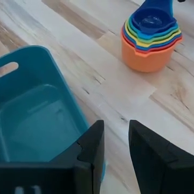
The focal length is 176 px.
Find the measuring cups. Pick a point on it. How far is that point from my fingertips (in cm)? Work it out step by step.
Where the fingertips would meet: pixel (116, 128), depth ≈ 10.9 cm
Measuring cups: pixel (151, 40), depth ≈ 23.3 cm
Forward = object depth - fingertip depth = 23.3 - 10.9 = 12.4 cm
Right of the fingertips ≈ 5.8 cm
Down from the fingertips ≈ -9.6 cm
Distance = sqrt(forward^2 + right^2 + down^2) = sqrt(12.4^2 + 5.8^2 + (-9.6)^2) = 16.7 cm
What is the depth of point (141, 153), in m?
0.08
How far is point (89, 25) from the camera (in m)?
0.36
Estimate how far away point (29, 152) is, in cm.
25.3
